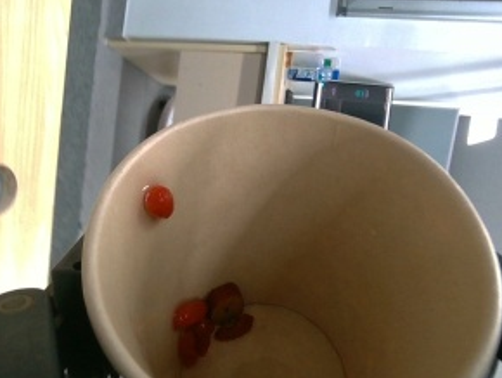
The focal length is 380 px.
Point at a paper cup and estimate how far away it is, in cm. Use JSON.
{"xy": [291, 260], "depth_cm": 13.7}
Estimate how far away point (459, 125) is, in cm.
203.0
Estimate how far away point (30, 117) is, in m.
0.395
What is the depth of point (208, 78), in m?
1.478
